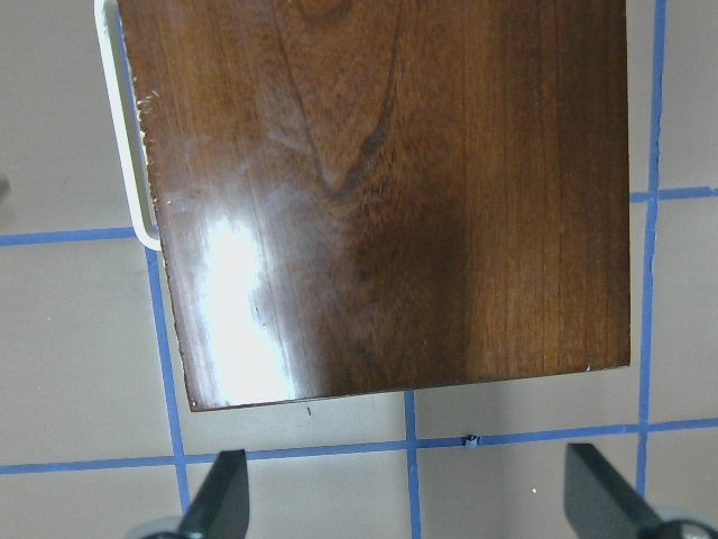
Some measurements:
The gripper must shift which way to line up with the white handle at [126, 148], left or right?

left

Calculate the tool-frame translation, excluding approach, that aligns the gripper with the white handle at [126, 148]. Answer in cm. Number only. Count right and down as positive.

[-16.5, -11.6]

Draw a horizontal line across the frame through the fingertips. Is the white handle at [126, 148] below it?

no

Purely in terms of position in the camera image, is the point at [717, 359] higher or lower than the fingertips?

higher

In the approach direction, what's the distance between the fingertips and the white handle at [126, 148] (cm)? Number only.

18.6

